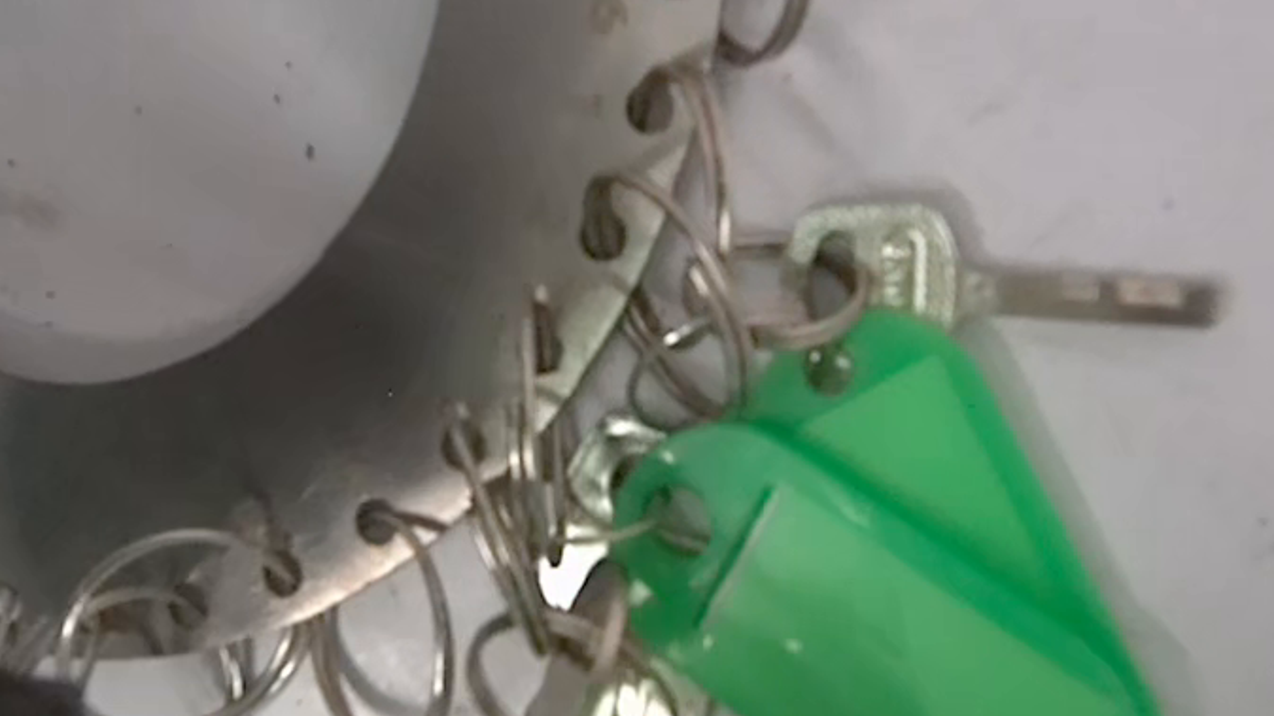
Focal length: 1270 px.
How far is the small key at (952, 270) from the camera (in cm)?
10.6
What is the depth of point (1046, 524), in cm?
10.6
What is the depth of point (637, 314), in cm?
11.9
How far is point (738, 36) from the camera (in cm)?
11.6
